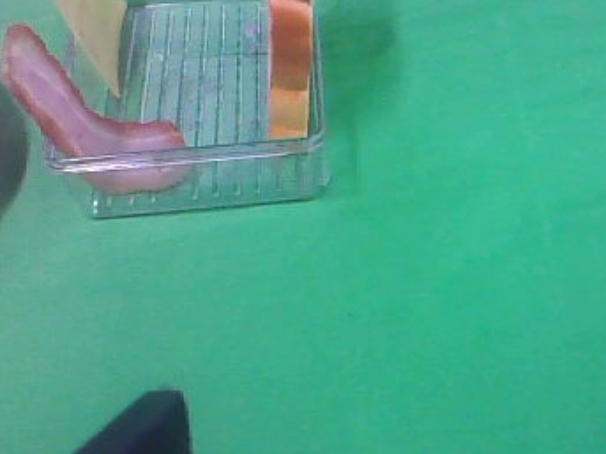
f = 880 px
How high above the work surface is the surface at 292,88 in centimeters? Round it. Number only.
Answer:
5
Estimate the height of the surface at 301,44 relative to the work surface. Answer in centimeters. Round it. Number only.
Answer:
8
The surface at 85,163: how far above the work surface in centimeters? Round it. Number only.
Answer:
4
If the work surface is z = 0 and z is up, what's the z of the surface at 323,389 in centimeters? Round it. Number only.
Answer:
0
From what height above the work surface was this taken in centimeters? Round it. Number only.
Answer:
35
